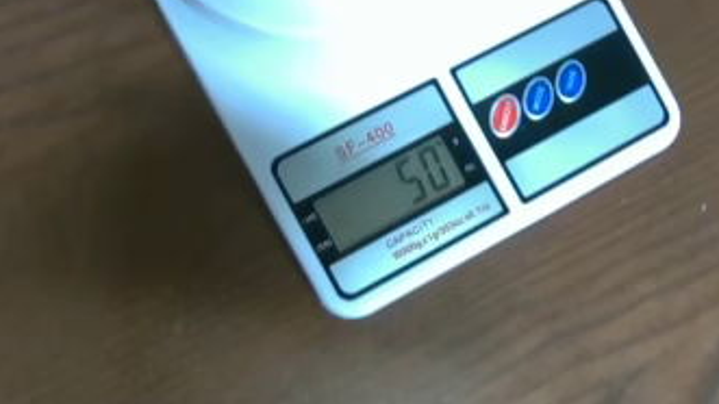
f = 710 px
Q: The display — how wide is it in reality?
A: 0.8 in
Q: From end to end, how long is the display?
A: 2.0 in
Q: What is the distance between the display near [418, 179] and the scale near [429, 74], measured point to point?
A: 1.5 in
